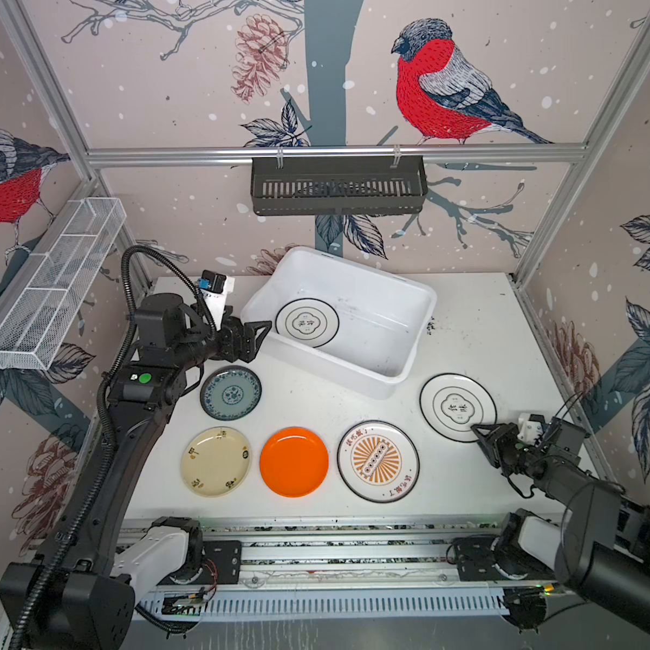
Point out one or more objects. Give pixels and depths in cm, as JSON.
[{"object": "white plate orange sunburst", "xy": [377, 461], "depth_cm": 87.0}, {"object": "green blue floral plate", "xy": [230, 392], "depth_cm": 98.5}, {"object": "cream yellow plate", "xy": [216, 460], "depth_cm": 88.2}, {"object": "black hanging wire basket", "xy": [390, 185], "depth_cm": 95.6}, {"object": "white plastic bin", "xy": [363, 329], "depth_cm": 111.6}]
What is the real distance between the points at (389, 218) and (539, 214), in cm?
41.5
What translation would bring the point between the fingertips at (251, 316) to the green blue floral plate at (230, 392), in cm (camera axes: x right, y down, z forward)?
-9.0, 19.4, 24.6
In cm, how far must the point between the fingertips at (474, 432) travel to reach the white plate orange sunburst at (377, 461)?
23.7
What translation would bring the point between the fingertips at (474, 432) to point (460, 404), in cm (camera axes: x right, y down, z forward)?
-1.3, -5.1, 5.2
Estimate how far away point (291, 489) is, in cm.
82.9
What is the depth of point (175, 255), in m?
1.21
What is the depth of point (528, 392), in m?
0.97
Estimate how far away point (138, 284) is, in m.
1.25
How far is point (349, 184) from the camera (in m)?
1.08
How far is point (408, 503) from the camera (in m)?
0.81
